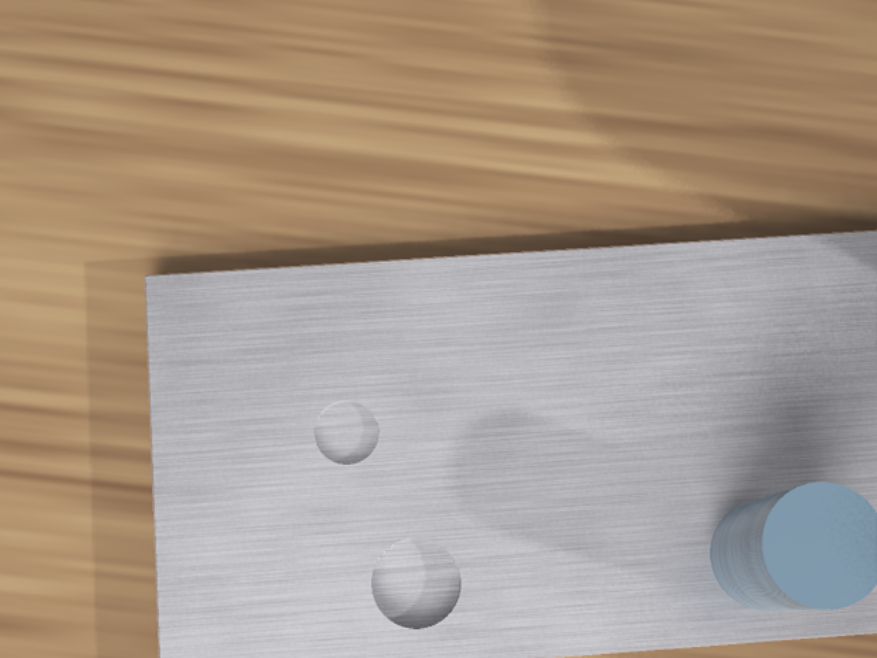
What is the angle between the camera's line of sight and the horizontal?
79 deg
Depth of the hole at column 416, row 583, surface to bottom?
7 millimeters
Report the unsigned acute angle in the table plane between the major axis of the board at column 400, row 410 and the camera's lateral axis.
4 deg
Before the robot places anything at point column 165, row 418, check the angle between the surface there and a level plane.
0 deg
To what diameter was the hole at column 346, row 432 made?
15 millimeters
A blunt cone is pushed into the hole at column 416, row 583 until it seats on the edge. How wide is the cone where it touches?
21 millimeters
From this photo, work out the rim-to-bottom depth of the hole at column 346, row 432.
3 millimeters
